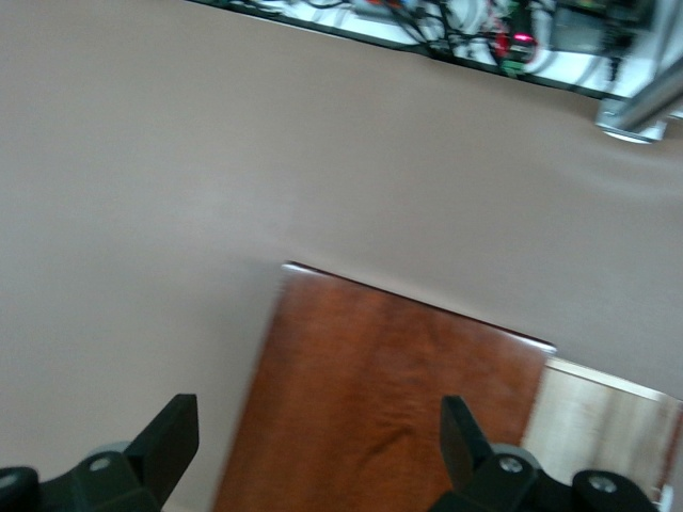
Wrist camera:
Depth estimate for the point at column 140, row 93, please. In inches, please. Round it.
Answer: about 27 in
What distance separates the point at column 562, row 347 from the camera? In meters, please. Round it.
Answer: about 0.56 m
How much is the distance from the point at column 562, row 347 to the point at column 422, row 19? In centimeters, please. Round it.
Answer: about 52 cm
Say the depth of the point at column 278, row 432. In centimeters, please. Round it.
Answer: about 39 cm
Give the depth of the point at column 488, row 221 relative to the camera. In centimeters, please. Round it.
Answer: about 59 cm
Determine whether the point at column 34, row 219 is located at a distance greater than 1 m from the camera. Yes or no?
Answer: no
